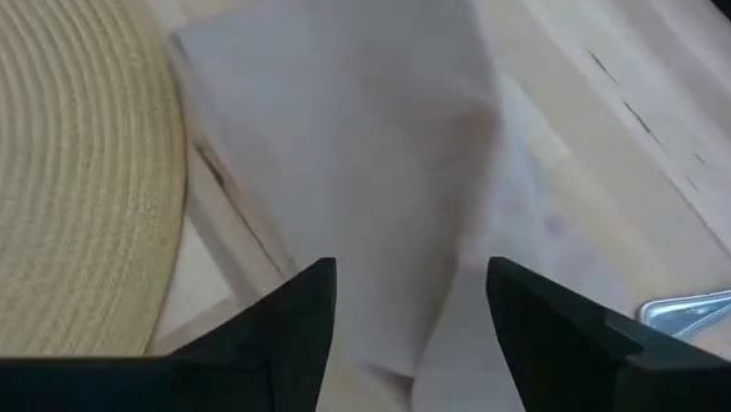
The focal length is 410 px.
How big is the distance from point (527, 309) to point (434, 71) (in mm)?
155

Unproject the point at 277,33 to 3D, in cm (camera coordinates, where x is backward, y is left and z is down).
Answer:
(-19.8, 4.3, -8.5)

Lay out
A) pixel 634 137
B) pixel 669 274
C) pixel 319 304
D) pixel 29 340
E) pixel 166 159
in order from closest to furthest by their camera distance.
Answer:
pixel 319 304, pixel 29 340, pixel 166 159, pixel 669 274, pixel 634 137

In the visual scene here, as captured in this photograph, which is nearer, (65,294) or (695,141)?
(65,294)

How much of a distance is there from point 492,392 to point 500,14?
200 millimetres

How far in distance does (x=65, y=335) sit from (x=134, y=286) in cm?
2.6

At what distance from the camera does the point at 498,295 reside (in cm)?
9.7

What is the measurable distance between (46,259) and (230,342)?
130mm

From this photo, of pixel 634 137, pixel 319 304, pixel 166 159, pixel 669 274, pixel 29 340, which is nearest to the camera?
pixel 319 304

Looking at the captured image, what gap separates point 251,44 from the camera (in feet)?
0.633

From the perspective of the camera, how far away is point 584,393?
0.065 metres

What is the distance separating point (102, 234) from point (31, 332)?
3.9 centimetres

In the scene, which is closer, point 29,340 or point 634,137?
point 29,340

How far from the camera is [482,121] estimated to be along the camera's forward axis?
0.649ft

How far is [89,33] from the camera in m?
0.179

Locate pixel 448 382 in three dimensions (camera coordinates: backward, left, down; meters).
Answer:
(-0.160, -0.033, 0.070)

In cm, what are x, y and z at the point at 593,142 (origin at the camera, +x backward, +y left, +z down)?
(-21.5, -12.3, -3.4)

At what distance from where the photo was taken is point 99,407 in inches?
1.42

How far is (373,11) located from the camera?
0.213 metres

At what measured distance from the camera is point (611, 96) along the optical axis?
228 millimetres

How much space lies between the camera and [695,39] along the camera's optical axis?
0.257m

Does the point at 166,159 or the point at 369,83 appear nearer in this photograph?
the point at 166,159

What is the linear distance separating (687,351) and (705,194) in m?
0.214
